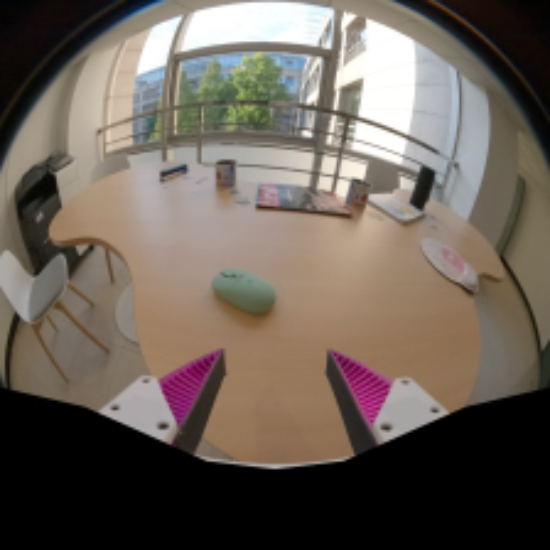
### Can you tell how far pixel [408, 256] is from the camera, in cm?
Pixel [408, 256] has a depth from the camera of 46.6 cm.

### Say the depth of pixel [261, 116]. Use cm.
The camera is separated from pixel [261, 116] by 151.3 cm.

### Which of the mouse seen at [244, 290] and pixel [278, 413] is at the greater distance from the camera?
In terms of distance to the camera, between the mouse seen at [244, 290] and pixel [278, 413] the larger belongs to the mouse seen at [244, 290].

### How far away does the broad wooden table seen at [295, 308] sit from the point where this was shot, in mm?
In this image, the depth of the broad wooden table seen at [295, 308] is roughly 318 mm.

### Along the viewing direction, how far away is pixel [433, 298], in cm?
From the lens, pixel [433, 298] is about 36.0 cm away.

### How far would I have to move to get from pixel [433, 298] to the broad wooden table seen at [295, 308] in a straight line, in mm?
In the real scene, pixel [433, 298] and the broad wooden table seen at [295, 308] are separated by 306 mm, point to point.

